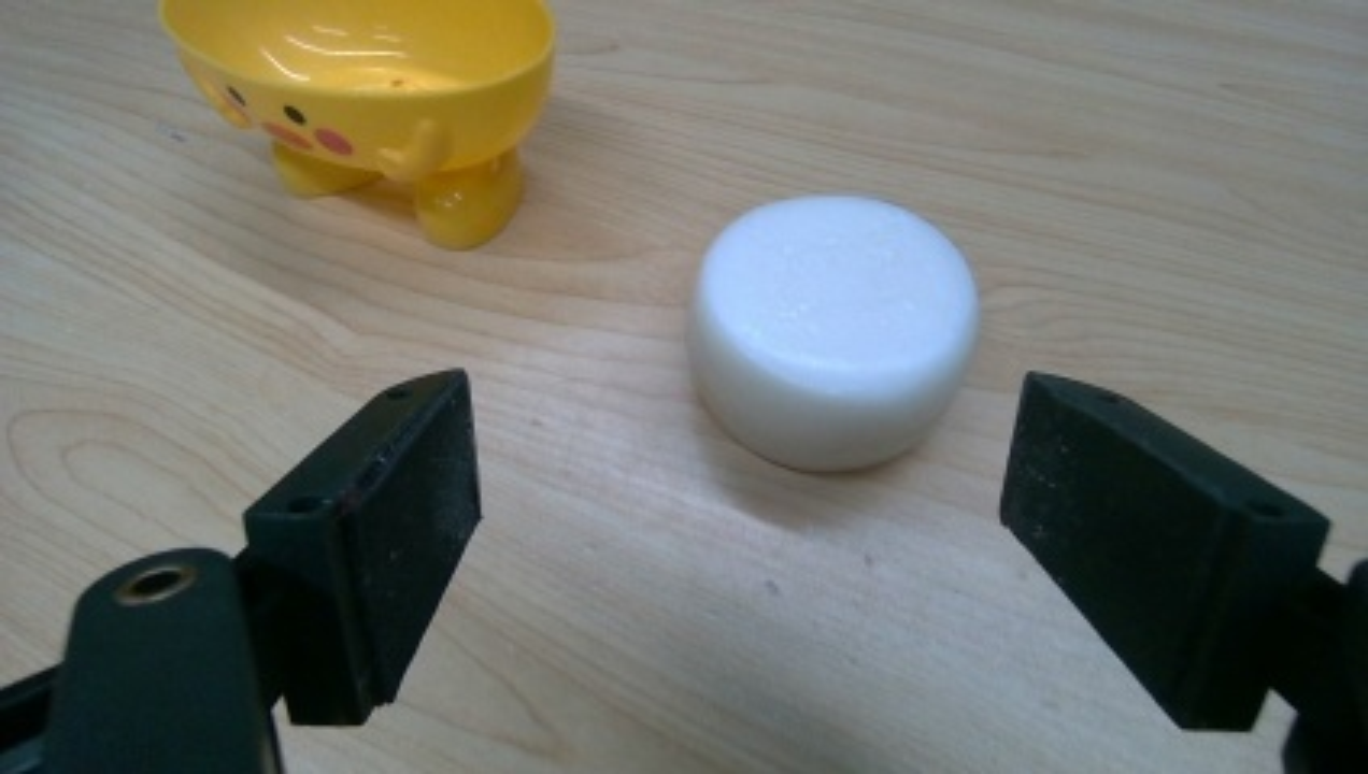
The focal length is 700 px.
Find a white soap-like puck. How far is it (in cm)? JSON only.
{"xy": [834, 327], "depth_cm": 14.8}
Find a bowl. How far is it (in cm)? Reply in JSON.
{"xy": [382, 66], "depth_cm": 22.9}
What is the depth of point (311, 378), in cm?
19.1
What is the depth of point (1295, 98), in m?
0.250
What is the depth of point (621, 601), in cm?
15.3
